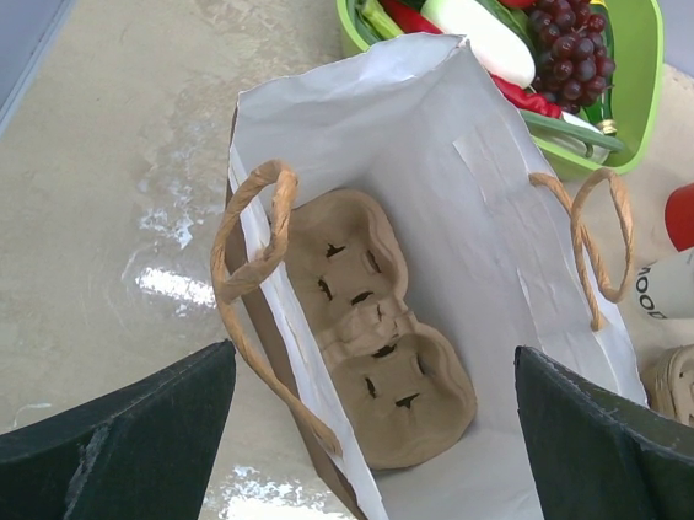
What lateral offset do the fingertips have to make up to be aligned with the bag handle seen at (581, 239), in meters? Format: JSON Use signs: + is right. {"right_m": 0.084}
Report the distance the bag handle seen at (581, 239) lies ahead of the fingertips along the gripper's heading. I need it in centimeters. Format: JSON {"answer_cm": 6.1}
